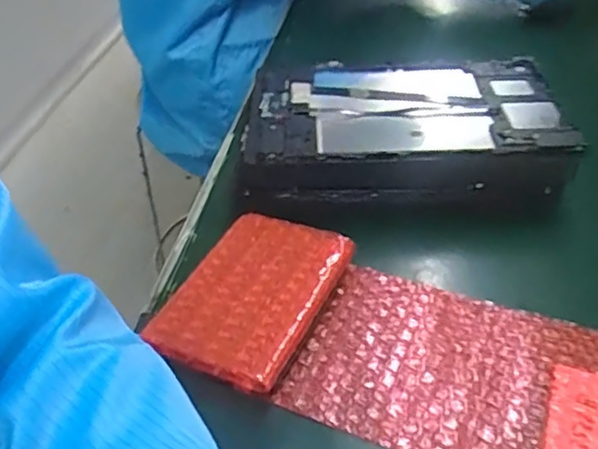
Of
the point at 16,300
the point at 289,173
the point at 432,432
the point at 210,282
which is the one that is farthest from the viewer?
the point at 289,173

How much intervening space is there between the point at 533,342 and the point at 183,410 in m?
0.215

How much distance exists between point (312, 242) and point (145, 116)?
695mm

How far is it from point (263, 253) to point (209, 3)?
0.539m

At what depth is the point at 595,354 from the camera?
14.47 inches

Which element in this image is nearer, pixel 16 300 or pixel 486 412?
pixel 16 300

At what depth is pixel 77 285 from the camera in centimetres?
32.2

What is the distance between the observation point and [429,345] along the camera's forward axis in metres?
0.379

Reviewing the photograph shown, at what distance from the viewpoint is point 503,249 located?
45.8 centimetres

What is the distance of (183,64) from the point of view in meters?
0.893

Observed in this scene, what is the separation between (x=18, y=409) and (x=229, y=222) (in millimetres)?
210

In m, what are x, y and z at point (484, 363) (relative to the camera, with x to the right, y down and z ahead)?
(0.112, 0.083, 0.370)

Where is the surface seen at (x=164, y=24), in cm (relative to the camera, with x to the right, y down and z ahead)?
(-19.0, -28.1, 86.6)

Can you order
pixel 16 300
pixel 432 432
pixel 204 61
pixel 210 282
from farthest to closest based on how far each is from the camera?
1. pixel 204 61
2. pixel 210 282
3. pixel 432 432
4. pixel 16 300

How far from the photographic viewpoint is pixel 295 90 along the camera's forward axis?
0.510 m

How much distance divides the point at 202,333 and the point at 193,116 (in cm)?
63.7

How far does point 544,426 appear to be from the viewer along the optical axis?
0.335 meters

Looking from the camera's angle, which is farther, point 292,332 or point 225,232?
point 225,232

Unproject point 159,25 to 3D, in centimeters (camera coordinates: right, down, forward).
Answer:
(-19.9, -28.3, 87.4)

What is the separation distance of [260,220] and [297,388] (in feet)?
0.429

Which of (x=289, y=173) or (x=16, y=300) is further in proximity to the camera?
(x=289, y=173)

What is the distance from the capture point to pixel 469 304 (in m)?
0.399

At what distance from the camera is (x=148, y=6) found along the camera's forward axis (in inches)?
33.96
